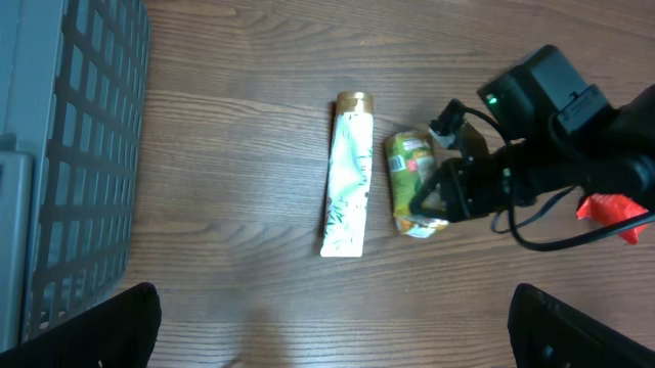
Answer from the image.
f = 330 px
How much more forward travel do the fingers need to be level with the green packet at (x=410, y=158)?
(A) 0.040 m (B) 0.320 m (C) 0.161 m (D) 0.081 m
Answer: B
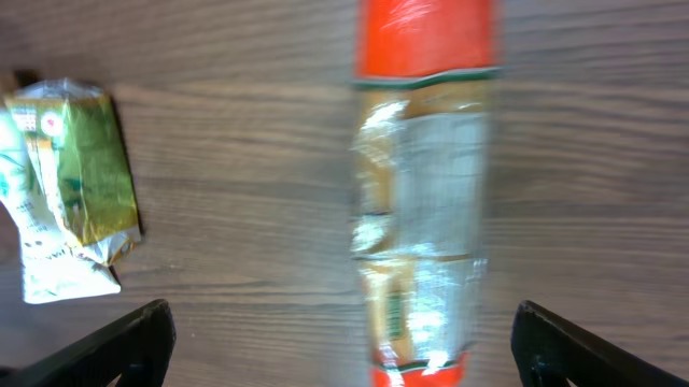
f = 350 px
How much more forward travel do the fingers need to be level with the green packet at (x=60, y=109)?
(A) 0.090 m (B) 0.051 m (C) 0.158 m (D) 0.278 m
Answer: C
